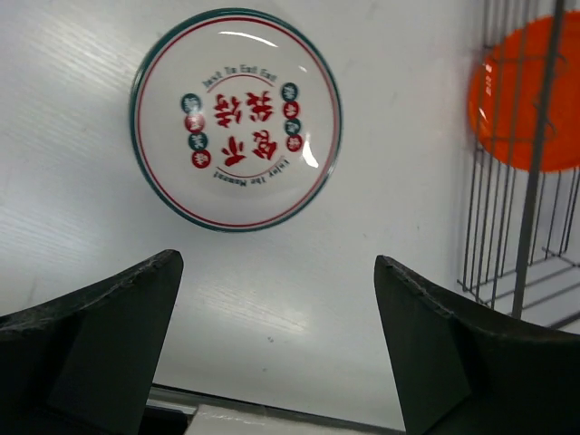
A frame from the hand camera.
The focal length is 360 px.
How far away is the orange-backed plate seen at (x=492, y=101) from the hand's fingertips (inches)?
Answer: 14.1 inches
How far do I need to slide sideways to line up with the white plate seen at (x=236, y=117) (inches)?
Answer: left: 1.6 inches
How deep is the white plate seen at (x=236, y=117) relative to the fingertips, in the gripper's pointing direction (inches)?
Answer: 7.1 inches
